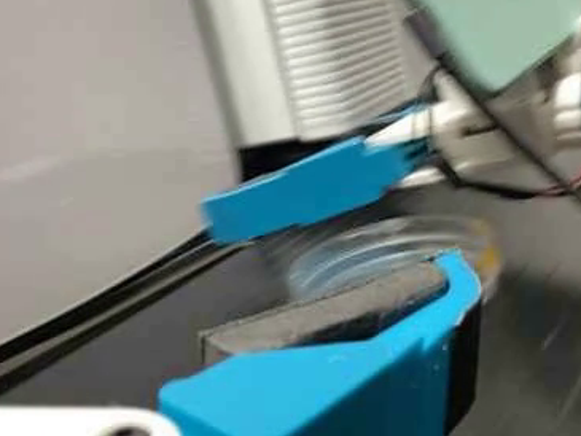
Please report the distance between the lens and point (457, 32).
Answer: ~9.9 in
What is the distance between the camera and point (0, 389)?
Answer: ~12.9 in
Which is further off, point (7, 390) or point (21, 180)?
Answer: point (21, 180)
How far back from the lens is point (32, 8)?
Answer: ~15.1 in
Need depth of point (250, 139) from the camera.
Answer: ~21.7 in
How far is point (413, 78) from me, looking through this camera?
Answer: ~24.1 in
